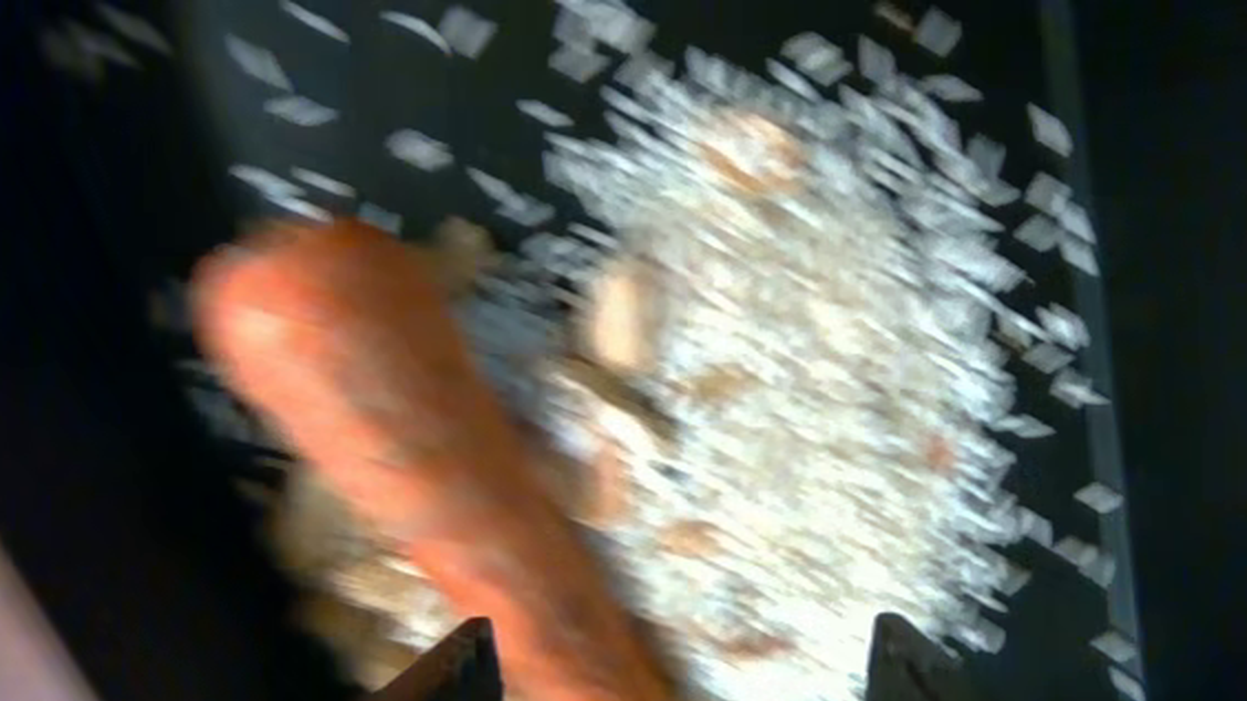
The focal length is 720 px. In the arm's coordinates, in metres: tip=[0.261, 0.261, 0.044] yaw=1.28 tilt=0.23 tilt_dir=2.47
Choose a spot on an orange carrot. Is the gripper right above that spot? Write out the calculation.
Orange carrot: pixel (326, 330)
Spot straight below the gripper: (666, 530)
Offset right in the image ≈ -0.047 m
Offset up in the image ≈ 0.041 m
Image right, in the arm's axes = (cos(yaw), sin(yaw)) = (cos(1.28), sin(1.28)) = (0.287, 0.958)
Image up, in the arm's axes = (-sin(yaw), cos(yaw)) = (-0.958, 0.287)
Move = offset right × image right + offset up × image up = -0.047 × (0.287, 0.958) + 0.041 × (-0.958, 0.287) = (-0.053, -0.033) m
New position = tip + move = (0.261, 0.261) + (-0.053, -0.033) = (0.208, 0.228) m
Length of the move = √((-0.053)² + (-0.033)²) = 0.062 m
Lined up (within 0.02 m)? 0.062 ≥ 0.02, so no
